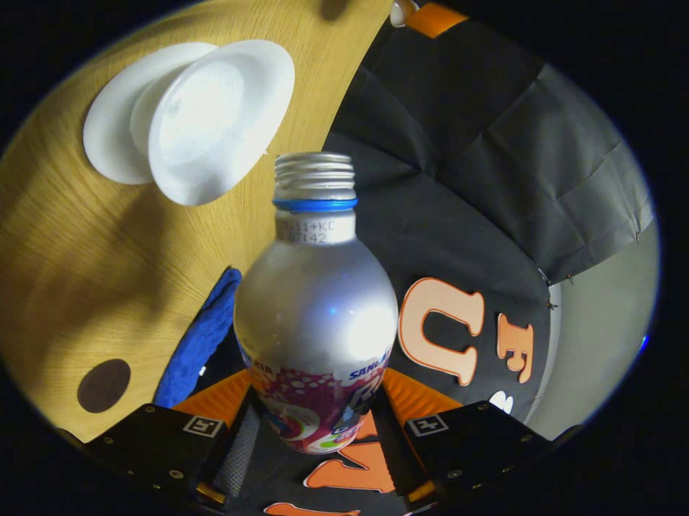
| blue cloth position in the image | (197, 344) |
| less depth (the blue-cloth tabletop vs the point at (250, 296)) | Not visible |
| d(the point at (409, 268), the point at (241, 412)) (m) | 0.540 |
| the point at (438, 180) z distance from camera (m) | 0.633 |
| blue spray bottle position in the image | No blue spray bottle in this image |
